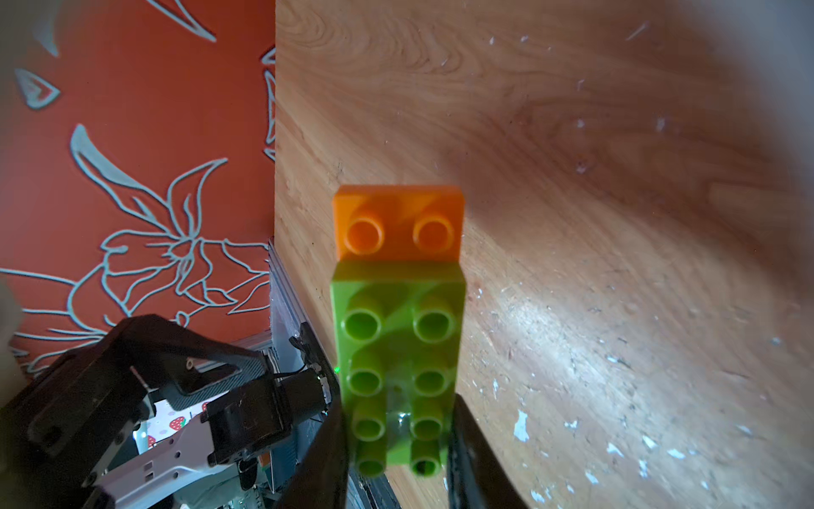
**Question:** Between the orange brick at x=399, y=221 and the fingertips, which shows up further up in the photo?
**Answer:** The orange brick at x=399, y=221

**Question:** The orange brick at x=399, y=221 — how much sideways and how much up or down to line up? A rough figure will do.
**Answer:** Left by 0 centimeters / up by 6 centimeters

